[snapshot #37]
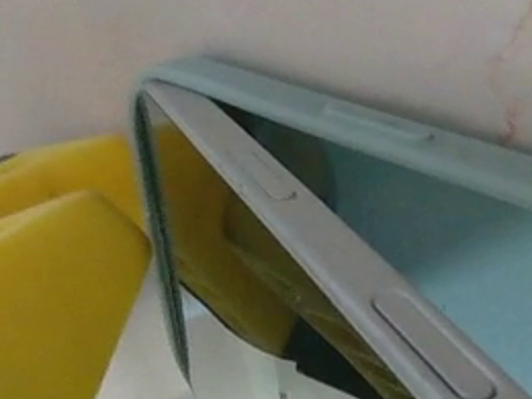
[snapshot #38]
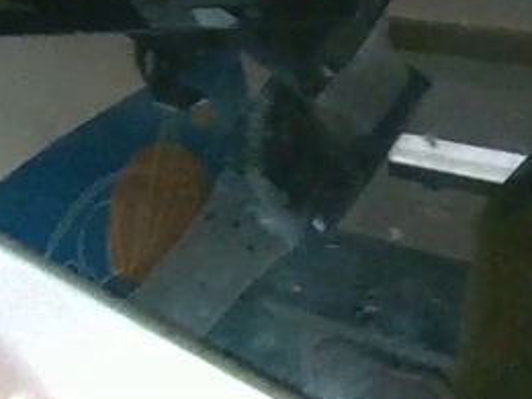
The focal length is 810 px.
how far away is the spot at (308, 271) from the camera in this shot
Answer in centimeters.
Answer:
I'd say 10.3cm.
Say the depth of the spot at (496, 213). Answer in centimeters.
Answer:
8.6cm or so.
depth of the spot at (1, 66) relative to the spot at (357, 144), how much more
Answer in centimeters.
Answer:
Roughly 2.7cm farther from the camera.
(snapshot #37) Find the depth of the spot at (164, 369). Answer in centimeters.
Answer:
I'd say 20.4cm.
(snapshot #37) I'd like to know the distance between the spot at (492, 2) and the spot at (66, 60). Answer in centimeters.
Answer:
That's roughly 10.9cm.
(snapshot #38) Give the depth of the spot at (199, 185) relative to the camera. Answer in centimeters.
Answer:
Estimated at 10.8cm.
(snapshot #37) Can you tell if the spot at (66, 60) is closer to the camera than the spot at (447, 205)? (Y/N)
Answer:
N
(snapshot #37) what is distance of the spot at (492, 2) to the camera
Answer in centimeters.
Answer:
It's 10.0cm away.
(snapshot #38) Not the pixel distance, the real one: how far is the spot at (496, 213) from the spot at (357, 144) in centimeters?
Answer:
Looks like 1.8cm.
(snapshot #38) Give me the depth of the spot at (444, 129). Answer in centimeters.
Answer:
I'd estimate 8.7cm.
